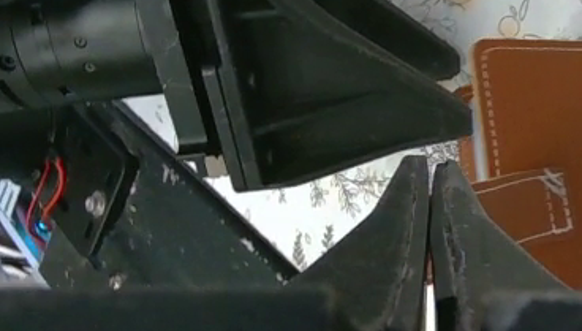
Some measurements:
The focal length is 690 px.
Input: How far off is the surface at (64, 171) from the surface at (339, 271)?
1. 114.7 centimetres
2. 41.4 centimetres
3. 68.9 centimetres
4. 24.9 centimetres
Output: 2. 41.4 centimetres
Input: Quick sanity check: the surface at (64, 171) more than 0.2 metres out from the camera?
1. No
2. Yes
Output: 2. Yes
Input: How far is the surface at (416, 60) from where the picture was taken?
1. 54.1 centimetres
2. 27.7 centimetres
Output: 2. 27.7 centimetres
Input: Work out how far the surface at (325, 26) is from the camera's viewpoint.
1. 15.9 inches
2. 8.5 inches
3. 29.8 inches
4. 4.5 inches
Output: 2. 8.5 inches
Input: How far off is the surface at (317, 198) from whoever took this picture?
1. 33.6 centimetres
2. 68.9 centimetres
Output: 1. 33.6 centimetres
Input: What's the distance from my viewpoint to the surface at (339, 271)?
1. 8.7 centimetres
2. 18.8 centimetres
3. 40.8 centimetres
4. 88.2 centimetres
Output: 1. 8.7 centimetres
